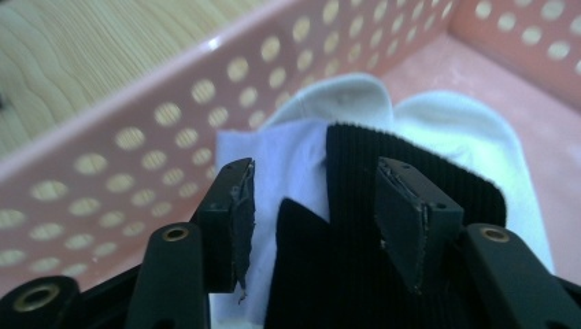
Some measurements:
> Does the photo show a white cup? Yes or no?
No
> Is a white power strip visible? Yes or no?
No
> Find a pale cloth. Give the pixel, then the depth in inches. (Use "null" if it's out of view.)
(295, 165), 5.6 inches
